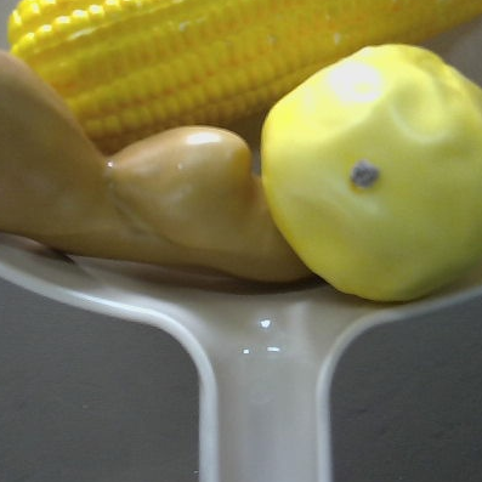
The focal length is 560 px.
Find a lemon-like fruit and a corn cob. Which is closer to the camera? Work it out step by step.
Lemon-like fruit: pixel (397, 175), depth: about 12.5 cm
Corn cob: pixel (147, 54), depth: about 14.9 cm
Depths: 12.5 < 14.9
Answer: lemon-like fruit
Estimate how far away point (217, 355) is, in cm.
13.7
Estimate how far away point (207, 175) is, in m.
0.135
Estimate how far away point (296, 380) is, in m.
0.134
